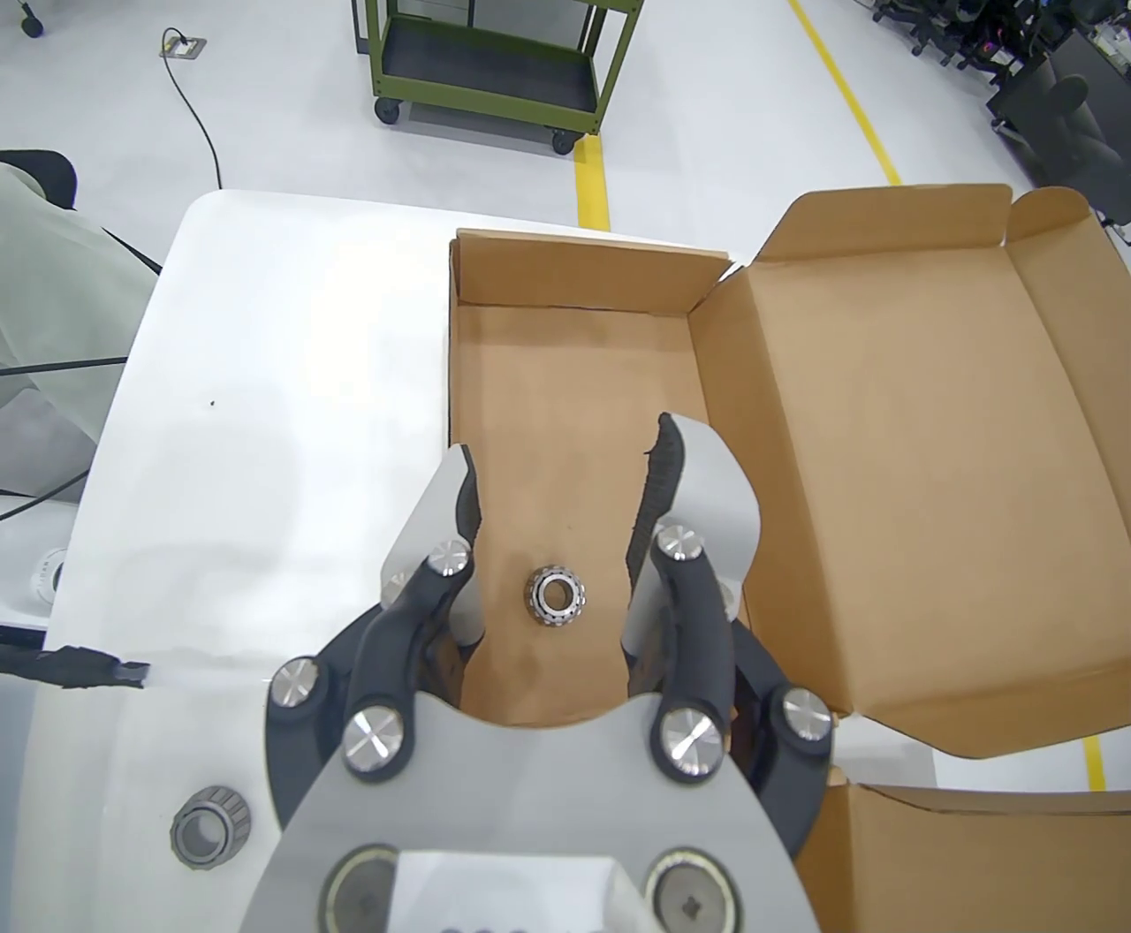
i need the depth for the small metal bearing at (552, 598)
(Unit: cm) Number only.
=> 27.3
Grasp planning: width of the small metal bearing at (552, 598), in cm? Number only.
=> 3.7
